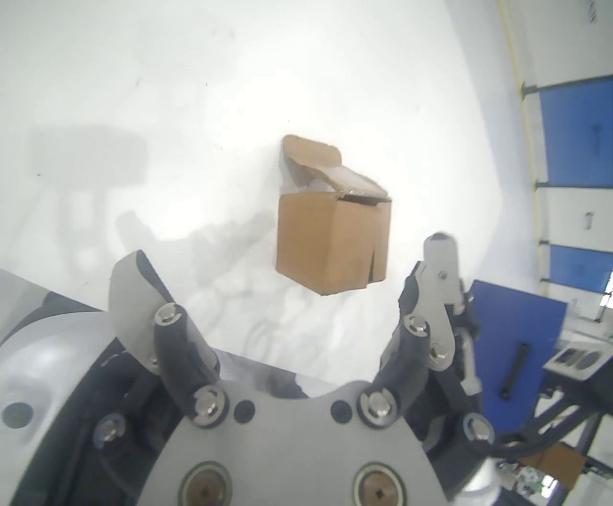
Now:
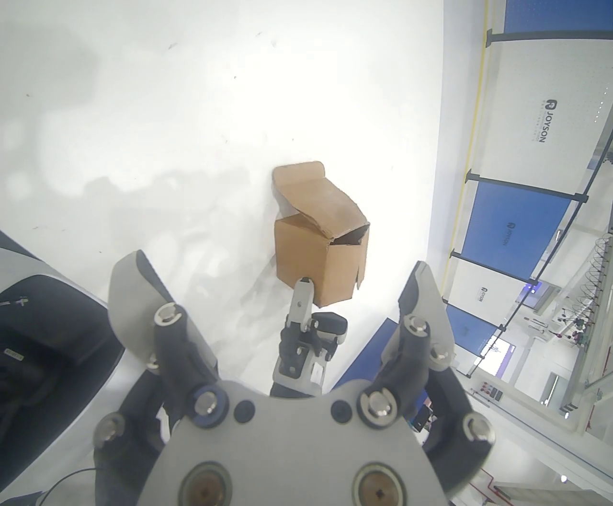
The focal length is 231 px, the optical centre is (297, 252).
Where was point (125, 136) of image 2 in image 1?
[130, 179]
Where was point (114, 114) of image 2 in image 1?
[113, 163]
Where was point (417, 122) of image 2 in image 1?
[430, 47]
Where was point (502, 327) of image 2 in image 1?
out of view
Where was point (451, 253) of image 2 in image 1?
[535, 184]
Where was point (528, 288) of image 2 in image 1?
out of view
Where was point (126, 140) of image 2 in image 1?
[132, 183]
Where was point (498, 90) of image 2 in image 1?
out of view
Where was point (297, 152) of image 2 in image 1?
[299, 131]
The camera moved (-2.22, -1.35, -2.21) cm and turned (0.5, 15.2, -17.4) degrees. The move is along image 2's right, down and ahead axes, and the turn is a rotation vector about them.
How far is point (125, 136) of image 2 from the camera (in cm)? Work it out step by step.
Same point in image 1: (130, 179)
Lens distortion: too large to triangulate
Depth by eye ≈ 15.4 cm
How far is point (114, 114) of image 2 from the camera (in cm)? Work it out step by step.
Same point in image 1: (113, 163)
Lens distortion: too large to triangulate
Depth by eye ≈ 14.5 cm
